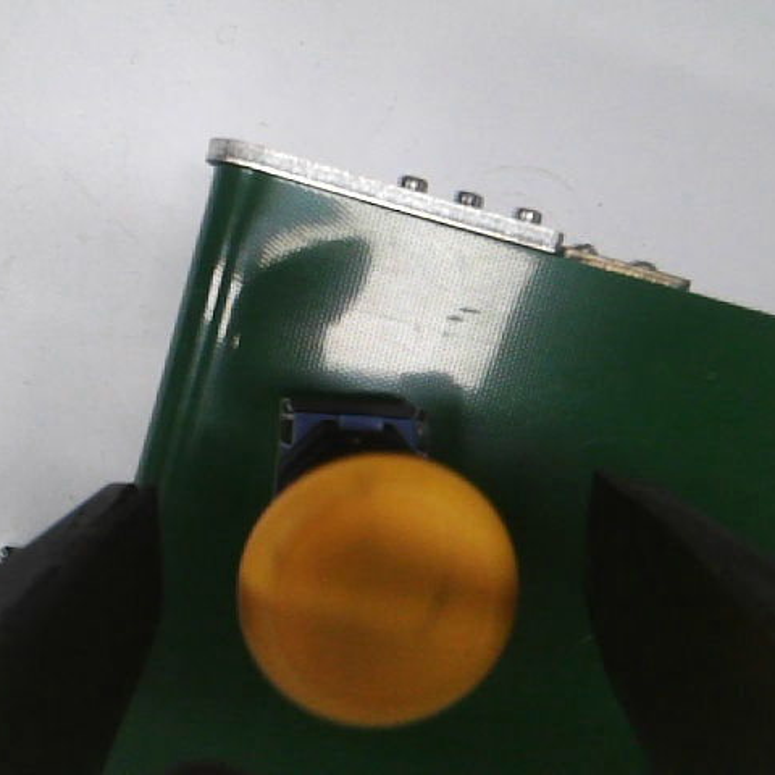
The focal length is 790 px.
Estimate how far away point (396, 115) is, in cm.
24.4
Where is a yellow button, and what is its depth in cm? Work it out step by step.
Pixel: (375, 586)
Edges: (238, 590), (517, 590)
Apparent size = 517 - 238 = 279 px
Real size ≈ 3.9 cm
Depth = focal length × real size / apparent size = 790 × 3.9 / 279 = 11.0 cm
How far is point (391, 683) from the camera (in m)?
0.107
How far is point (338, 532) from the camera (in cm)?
10.6
